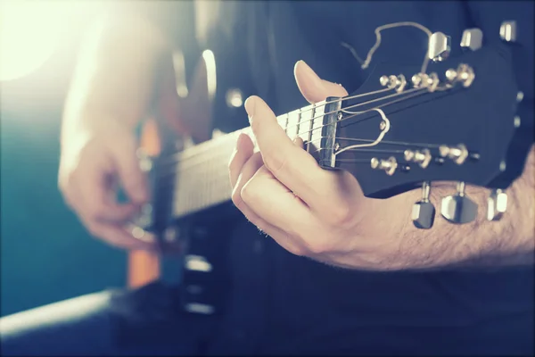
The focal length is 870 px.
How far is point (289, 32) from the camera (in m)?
0.782
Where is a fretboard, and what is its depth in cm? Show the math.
Pixel: (215, 157)
Opposite edges: (172, 193), (324, 111)
Span in the image = √((324 - 172)² + (193 - 111)²) = 173 px
Actual span ≈ 17.1 cm
Distance from the camera = focal length · actual span / span in the image = 870 · 17.1 / 173 = 86.0 cm
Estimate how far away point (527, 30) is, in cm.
76.5
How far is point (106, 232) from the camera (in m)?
1.139
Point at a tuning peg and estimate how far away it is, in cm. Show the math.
Pixel: (423, 210)
Opposite edges: (422, 228), (426, 181)
Span in the image = √((426 - 422)² + (228 - 181)²) = 47 px
Actual span ≈ 3.2 cm
Distance from the camera = focal length · actual span / span in the image = 870 · 3.2 / 47 = 59.2 cm
